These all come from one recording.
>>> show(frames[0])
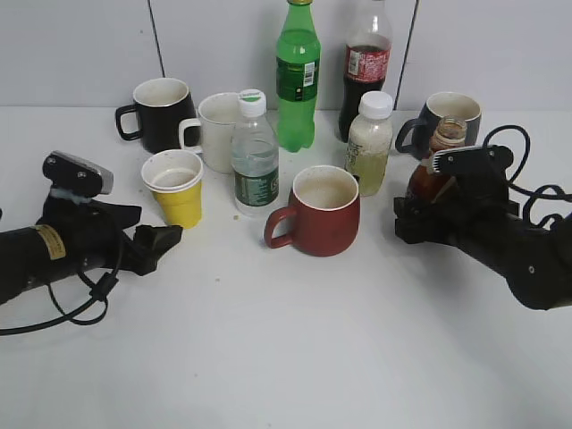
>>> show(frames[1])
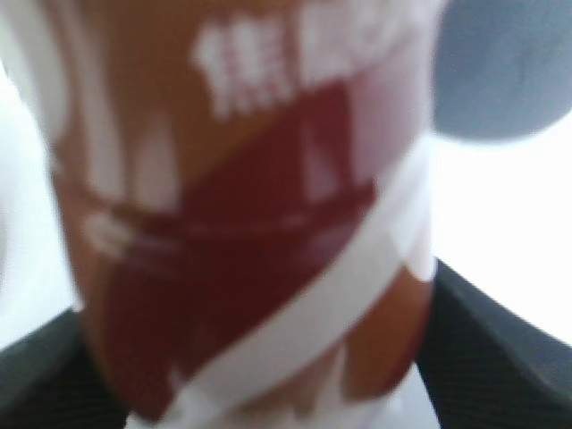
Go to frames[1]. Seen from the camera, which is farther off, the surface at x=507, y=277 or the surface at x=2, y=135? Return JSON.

{"estimate": "surface at x=2, y=135"}

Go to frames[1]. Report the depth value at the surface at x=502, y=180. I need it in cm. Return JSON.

{"estimate_cm": 17.2}

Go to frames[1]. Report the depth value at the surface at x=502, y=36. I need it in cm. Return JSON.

{"estimate_cm": 14.0}

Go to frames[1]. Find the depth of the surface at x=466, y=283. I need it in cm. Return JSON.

{"estimate_cm": 10.1}

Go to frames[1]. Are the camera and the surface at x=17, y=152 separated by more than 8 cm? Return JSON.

{"estimate": true}

